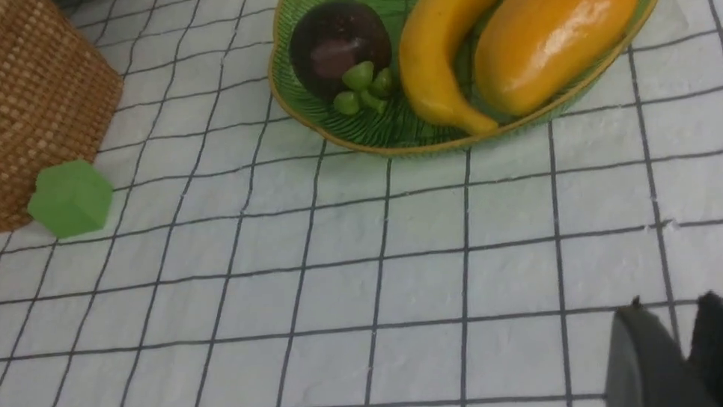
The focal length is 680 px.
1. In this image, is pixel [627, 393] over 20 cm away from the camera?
Nope.
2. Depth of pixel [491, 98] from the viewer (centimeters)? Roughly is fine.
37 cm.
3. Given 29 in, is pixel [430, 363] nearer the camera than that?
Yep.
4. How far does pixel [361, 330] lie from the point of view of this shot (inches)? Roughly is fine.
14 in.
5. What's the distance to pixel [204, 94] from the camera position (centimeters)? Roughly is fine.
52 cm.
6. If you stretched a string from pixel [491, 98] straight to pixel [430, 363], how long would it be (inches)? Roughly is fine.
6 in.
